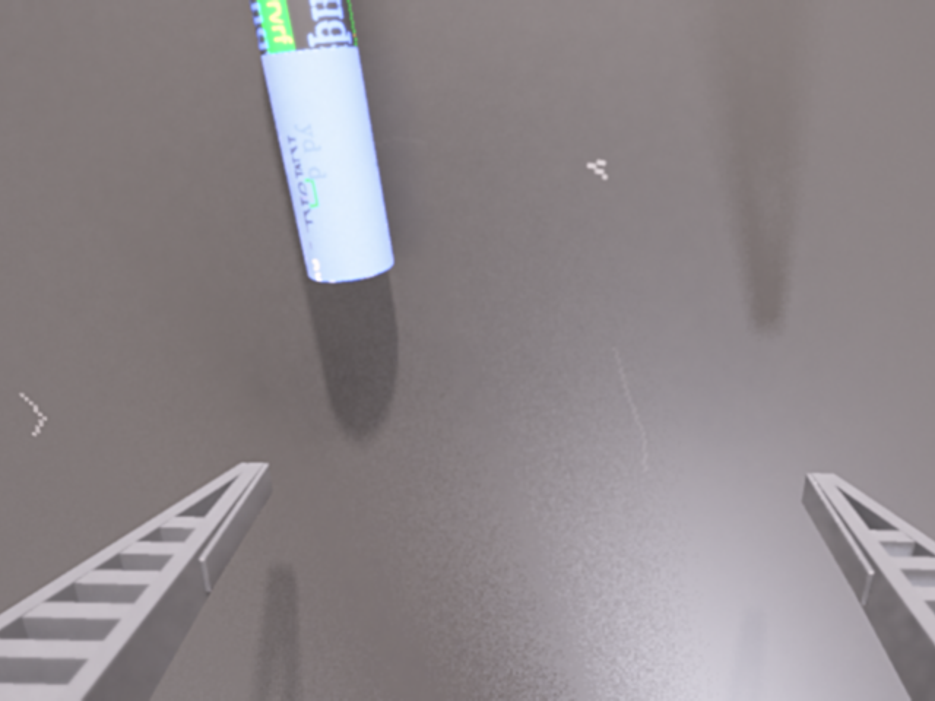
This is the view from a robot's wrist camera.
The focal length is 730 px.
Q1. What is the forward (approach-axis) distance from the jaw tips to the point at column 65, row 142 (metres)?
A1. About 0.010 metres, forward only.

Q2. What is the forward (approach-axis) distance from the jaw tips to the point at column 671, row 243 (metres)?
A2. About 0.016 metres, forward only.

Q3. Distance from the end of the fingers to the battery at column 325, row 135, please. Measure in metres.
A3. Around 0.070 metres to the battery at column 325, row 135.

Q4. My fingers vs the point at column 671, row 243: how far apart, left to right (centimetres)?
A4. Probably 2.4 centimetres to the right.

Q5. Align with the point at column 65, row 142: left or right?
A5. From what I can see, left.

